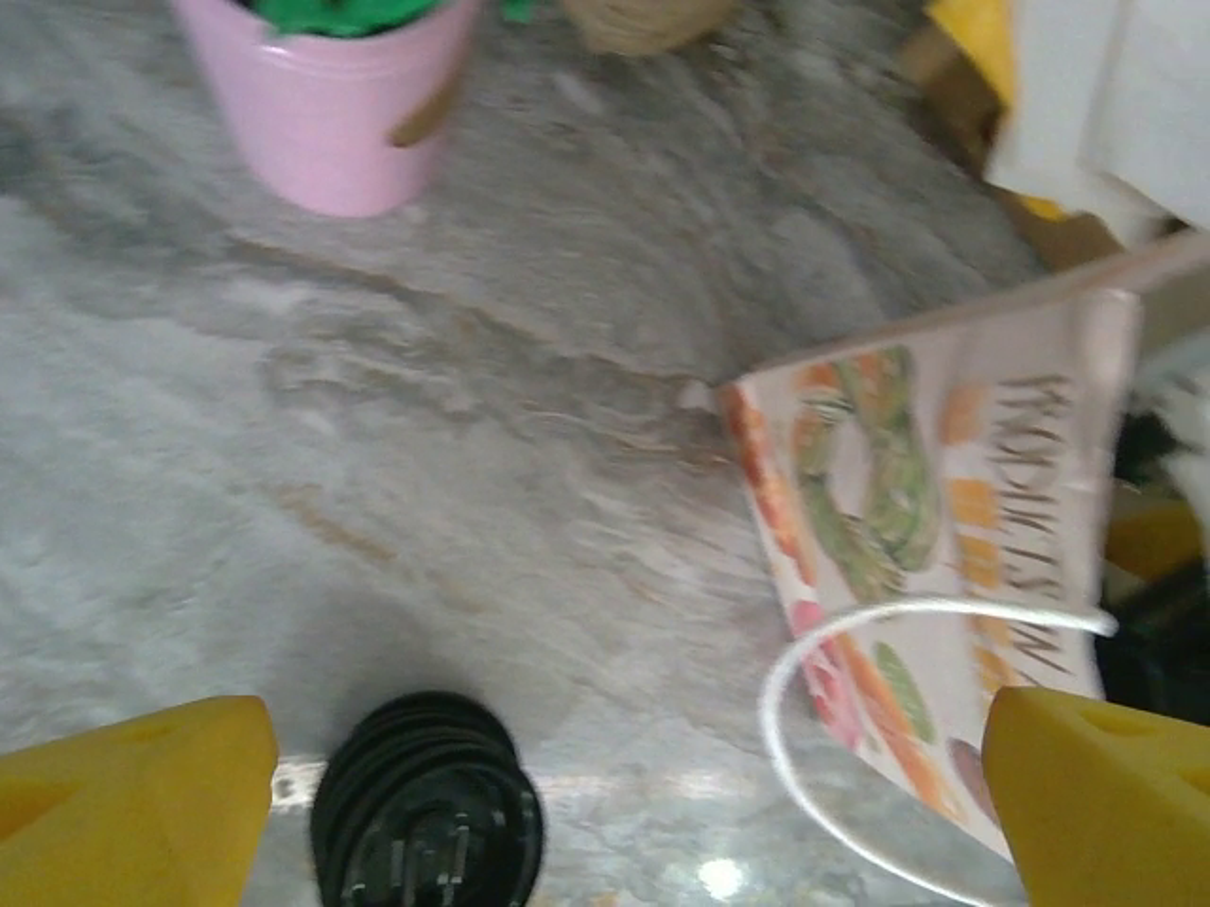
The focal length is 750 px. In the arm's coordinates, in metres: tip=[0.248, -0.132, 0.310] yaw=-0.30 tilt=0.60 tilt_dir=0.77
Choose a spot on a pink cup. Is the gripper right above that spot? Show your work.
Pink cup: at (322, 112)
Where the gripper would land: (442, 563)
Error right in the picture ≈ -0.054 m
Error up in the picture ≈ 0.169 m
Picture right, in the arm's axes = (cos(yaw), sin(yaw)) = (cos(-0.30), sin(-0.30)) = (0.955, -0.296)
Picture up, in the arm's axes = (-sin(yaw), cos(yaw)) = (0.296, 0.955)
Move = error right · picture right + error up · picture up = -0.054 · (0.955, -0.296) + 0.169 · (0.296, 0.955) = (-0.002, 0.177) m
Target = tip + move = (0.248, -0.132) + (-0.002, 0.177) = (0.246, 0.045) m
Distance to move = √((-0.002)² + 0.177²) = 0.177 m
Lined up (within 0.02 m)? 0.177 ≥ 0.02, so no
